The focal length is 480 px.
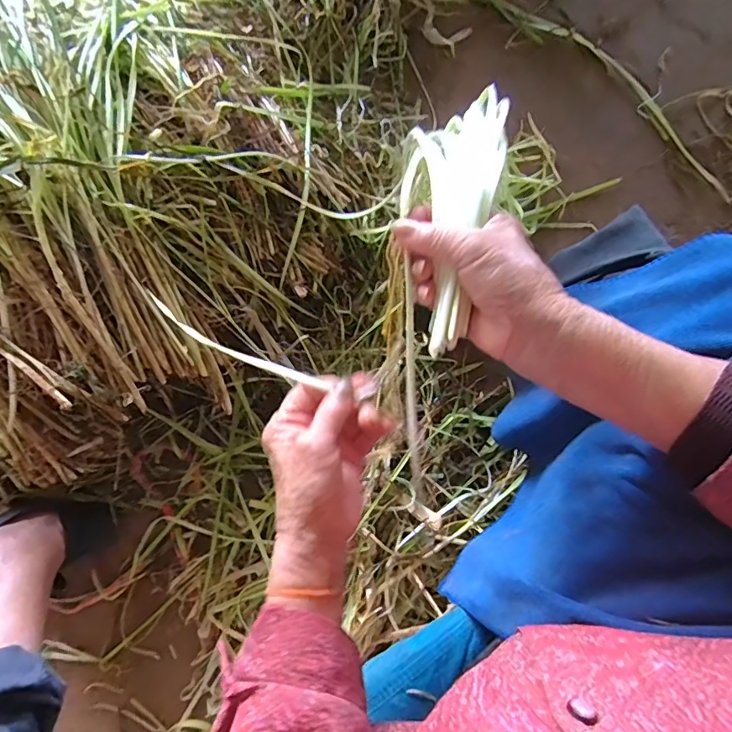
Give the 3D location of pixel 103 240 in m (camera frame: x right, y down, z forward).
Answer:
(-0.251, -0.120, 0.462)

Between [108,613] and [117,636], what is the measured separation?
30mm

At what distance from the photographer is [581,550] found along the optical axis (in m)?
0.316

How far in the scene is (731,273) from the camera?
290mm

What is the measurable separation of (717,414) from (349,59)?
681mm

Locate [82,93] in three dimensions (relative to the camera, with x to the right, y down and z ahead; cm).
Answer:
(-27.6, -26.6, 47.1)

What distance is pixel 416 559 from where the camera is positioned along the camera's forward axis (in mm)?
518

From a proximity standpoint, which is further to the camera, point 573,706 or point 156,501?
point 156,501

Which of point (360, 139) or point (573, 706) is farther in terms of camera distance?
point (360, 139)

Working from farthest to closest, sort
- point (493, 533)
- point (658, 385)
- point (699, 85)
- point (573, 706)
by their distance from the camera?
point (699, 85), point (493, 533), point (658, 385), point (573, 706)

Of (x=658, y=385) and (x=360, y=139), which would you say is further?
(x=360, y=139)

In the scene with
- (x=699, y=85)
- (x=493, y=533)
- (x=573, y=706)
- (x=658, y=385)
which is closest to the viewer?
(x=573, y=706)

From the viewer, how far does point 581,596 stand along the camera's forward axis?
303 mm

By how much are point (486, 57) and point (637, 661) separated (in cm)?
78.0

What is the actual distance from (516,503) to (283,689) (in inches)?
12.28

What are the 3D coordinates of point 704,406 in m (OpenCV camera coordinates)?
(0.164, 0.020, 0.234)

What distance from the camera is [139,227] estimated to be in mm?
479

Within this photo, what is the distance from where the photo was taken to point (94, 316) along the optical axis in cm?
44.8

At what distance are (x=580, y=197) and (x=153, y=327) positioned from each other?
0.563 m

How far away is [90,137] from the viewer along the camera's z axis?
1.541 ft

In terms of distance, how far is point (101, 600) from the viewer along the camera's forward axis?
58.6 centimetres

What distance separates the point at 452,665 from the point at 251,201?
48.8 centimetres

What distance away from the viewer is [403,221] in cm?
29.1
